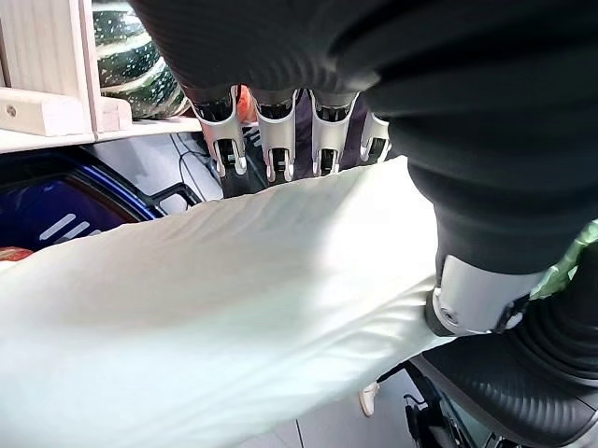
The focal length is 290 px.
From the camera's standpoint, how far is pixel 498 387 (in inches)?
5.80

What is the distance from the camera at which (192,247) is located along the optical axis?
0.345 ft

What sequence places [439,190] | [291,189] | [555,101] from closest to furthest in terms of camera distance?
[555,101] < [439,190] < [291,189]

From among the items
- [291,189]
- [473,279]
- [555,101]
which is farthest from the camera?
[291,189]

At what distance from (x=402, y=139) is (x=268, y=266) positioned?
0.064 metres

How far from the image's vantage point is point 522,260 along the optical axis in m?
0.072

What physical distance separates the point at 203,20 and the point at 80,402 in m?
0.114

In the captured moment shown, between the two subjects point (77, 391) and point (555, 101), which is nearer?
point (555, 101)

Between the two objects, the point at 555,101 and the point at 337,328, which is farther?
the point at 337,328

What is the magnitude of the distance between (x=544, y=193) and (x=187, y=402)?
0.112 metres

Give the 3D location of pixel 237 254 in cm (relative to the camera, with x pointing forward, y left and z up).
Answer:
(10.9, 2.5, -0.5)

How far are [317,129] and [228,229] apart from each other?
0.066 meters

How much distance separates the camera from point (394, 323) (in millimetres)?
115

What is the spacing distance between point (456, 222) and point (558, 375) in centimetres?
12.9

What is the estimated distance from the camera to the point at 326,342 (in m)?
0.108

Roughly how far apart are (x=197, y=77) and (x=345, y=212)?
65mm

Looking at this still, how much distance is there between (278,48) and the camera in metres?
0.063

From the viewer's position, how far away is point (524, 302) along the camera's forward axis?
3.64 inches

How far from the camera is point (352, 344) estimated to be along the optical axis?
0.111 meters

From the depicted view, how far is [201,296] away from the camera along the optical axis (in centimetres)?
10.1

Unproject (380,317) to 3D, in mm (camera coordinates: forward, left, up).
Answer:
(114, -29, -30)

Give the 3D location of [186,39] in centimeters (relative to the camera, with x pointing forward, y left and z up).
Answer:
(6.5, 2.6, 4.5)
